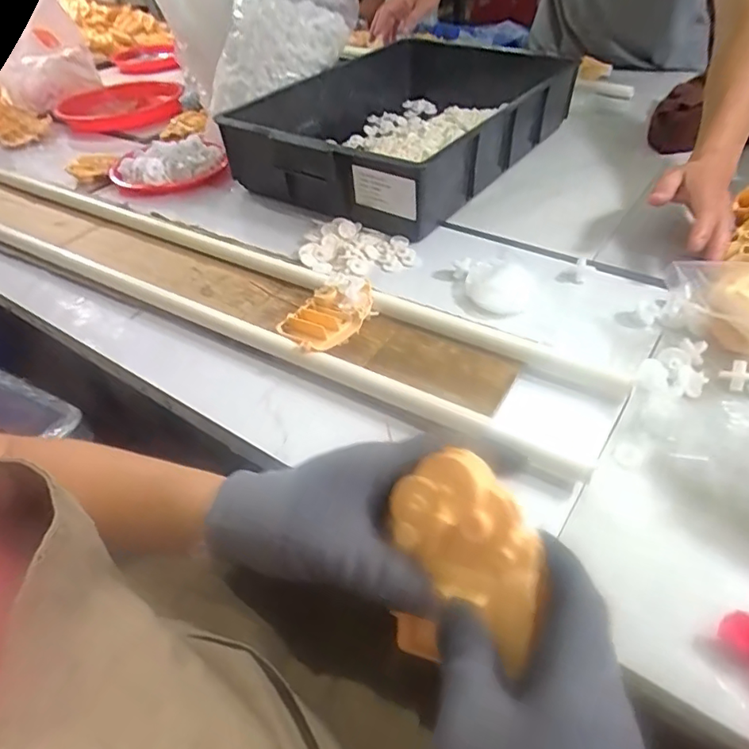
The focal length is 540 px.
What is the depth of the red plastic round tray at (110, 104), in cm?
115.1
